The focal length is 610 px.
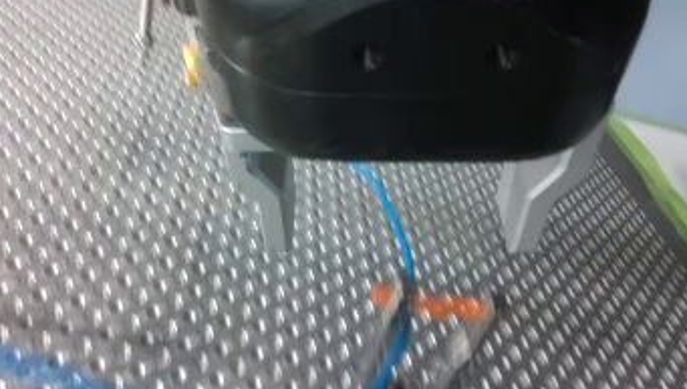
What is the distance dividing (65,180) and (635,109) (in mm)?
768

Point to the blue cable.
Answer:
(393, 224)

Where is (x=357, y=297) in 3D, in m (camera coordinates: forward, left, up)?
(0.408, -0.009, -0.069)

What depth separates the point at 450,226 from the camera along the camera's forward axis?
506 mm

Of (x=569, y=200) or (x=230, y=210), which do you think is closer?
(x=230, y=210)

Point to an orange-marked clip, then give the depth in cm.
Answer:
(430, 307), 41.7 cm

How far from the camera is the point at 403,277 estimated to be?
17.17 inches

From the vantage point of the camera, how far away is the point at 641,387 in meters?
0.412

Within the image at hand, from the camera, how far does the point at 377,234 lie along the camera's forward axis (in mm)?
467

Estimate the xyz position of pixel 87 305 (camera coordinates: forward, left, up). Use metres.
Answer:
(0.343, 0.142, -0.062)

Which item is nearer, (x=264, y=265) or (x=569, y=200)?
(x=264, y=265)

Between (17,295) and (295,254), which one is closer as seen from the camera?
(17,295)

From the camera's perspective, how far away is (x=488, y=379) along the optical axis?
38.0 centimetres

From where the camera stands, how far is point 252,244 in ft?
1.384

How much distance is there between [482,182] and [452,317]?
7.77 inches

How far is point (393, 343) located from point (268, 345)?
0.262 feet

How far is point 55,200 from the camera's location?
15.80 inches

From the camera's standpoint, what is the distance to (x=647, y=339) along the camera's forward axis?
45.7 cm

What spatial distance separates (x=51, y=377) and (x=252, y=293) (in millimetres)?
121
